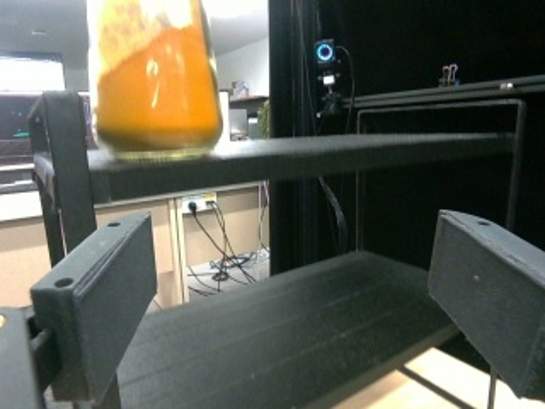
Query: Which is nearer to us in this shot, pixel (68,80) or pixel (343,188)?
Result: pixel (343,188)
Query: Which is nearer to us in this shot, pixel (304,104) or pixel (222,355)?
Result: pixel (222,355)
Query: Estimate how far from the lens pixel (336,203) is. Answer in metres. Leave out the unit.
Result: 1.38
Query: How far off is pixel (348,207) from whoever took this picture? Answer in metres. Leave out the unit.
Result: 1.36
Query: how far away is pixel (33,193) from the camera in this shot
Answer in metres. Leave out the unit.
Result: 1.34
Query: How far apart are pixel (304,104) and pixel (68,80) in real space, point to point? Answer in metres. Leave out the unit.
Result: 4.48
